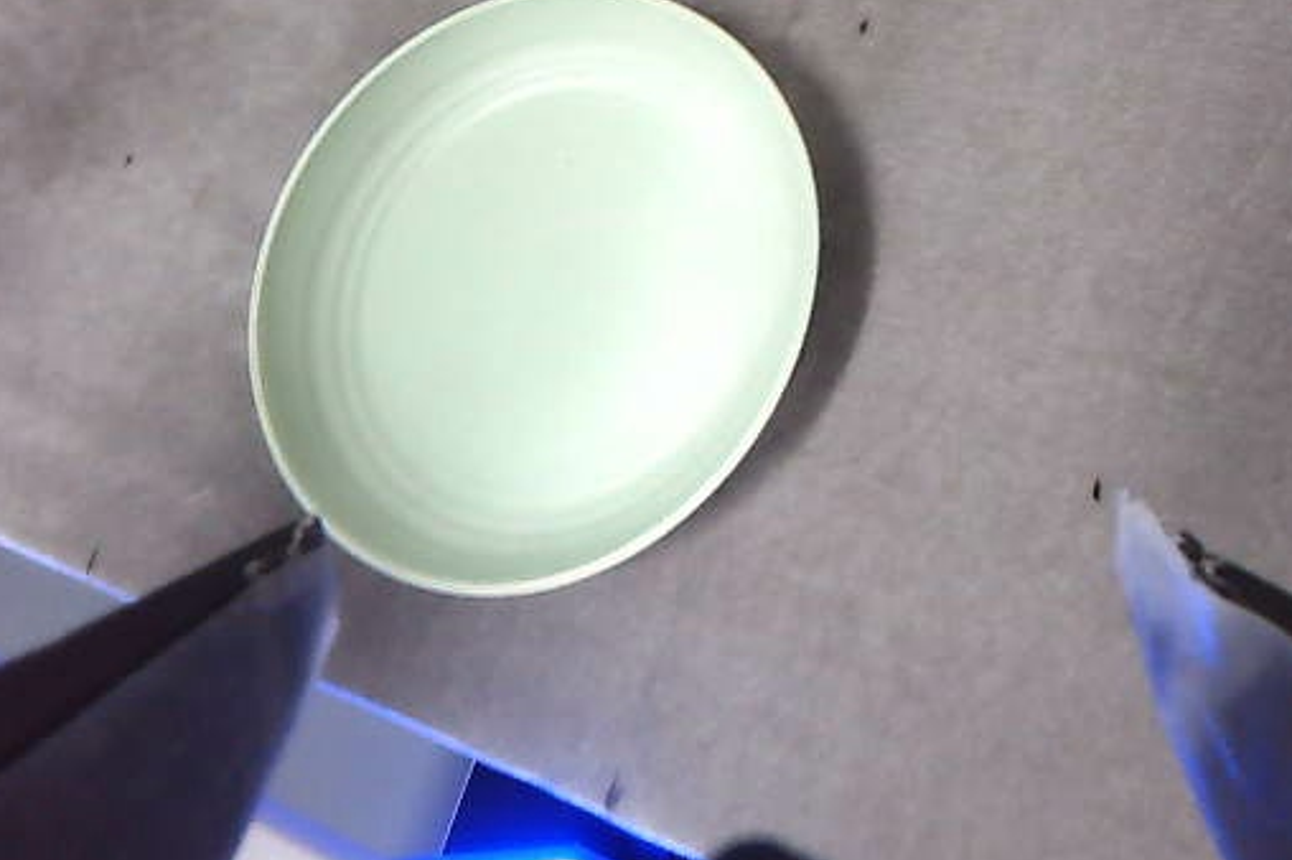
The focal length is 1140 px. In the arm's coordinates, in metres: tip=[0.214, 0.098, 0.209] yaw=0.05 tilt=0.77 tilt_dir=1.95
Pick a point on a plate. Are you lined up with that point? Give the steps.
Plate: at (535, 286)
Where the gripper would land if it went straight down: (948, 661)
Error right in the image ≈ -0.127 m
Error up in the image ≈ 0.119 m
Image right, in the arm's axes = (cos(yaw), sin(yaw)) = (cos(0.05), sin(0.05)) = (0.999, 0.050)
Image up, in the arm's axes = (-sin(yaw), cos(yaw)) = (-0.050, 0.999)
Move = error right * image right + error up * image up = -0.127 * (0.999, 0.050) + 0.119 * (-0.050, 0.999) = (-0.133, 0.113) m
Target = tip + move = (0.214, 0.098) + (-0.133, 0.113) = (0.081, 0.211) m
Distance to move = sqrt((-0.133)^2 + 0.113^2) = 0.175 m
Lined up (within 0.02 m)? 0.175 >= 0.02, so no
